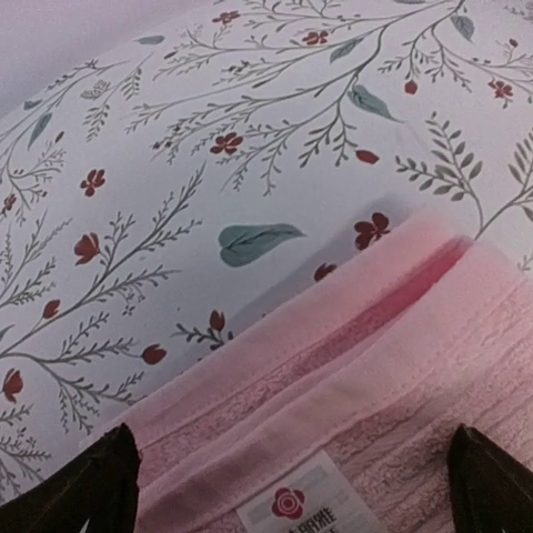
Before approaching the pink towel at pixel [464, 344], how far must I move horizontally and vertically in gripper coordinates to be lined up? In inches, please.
Right by 1.8 in, up by 1.0 in.
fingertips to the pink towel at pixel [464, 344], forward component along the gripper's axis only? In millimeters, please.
14 mm.
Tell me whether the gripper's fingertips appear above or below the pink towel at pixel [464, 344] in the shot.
Below.
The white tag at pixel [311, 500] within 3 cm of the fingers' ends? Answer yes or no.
Yes.
